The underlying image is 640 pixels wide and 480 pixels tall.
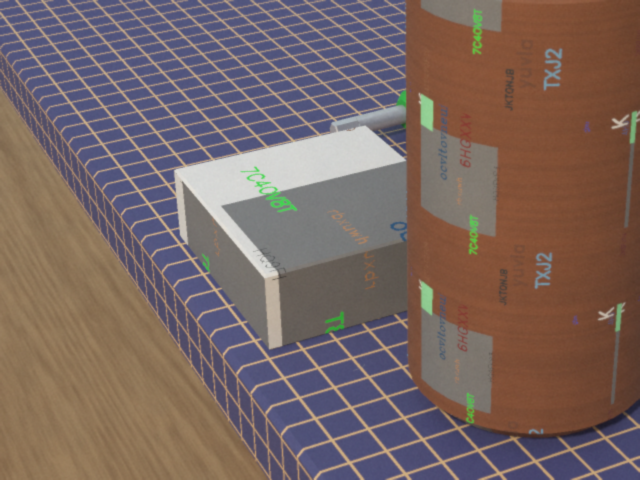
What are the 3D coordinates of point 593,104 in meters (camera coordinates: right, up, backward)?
(0.067, 0.033, -0.360)

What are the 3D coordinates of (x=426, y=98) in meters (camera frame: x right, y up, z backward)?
(0.028, 0.037, -0.379)

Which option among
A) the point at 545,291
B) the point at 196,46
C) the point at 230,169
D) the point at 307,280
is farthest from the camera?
the point at 196,46

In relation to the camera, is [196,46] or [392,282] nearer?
[392,282]

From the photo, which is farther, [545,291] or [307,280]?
[307,280]

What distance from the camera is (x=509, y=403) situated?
406 mm

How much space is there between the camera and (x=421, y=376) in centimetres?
42.5

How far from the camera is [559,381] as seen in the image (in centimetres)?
40.1

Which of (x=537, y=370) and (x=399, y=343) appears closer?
(x=537, y=370)

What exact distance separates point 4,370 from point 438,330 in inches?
54.28

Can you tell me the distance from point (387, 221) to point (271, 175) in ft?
0.171

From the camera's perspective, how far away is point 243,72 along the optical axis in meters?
0.653

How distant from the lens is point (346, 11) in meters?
0.714

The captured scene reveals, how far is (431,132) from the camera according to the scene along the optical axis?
0.382 m

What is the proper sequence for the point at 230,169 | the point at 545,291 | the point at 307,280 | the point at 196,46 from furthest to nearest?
the point at 196,46 → the point at 230,169 → the point at 307,280 → the point at 545,291

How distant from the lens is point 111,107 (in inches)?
24.63

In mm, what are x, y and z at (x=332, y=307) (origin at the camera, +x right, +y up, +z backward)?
(4, -21, -463)

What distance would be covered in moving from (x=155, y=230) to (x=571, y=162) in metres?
0.205

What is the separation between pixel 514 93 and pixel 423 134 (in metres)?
0.034

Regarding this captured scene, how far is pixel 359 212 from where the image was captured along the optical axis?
1.573ft

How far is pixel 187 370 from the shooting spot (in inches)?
67.24

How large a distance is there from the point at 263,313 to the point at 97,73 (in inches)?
9.40

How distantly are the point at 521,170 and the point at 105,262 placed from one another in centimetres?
159.7
